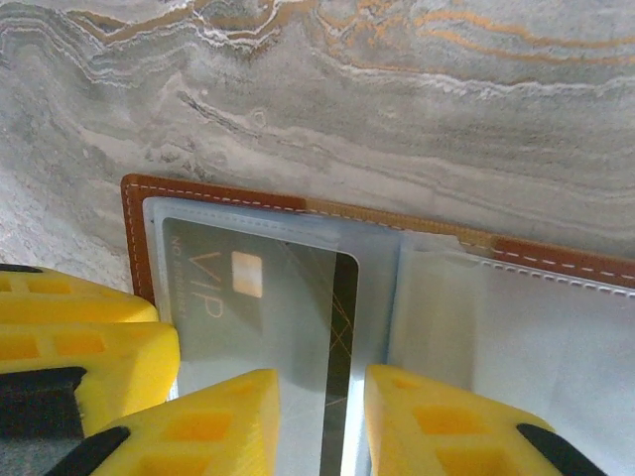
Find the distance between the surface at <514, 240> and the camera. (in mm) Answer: 78 mm
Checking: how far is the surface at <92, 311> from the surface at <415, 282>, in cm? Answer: 8.8 cm
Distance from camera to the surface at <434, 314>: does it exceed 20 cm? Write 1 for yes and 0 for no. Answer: 0
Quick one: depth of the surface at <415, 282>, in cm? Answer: 8.8 cm
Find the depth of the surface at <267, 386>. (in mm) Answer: 81 mm
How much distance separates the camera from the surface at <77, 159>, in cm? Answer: 12.6 cm
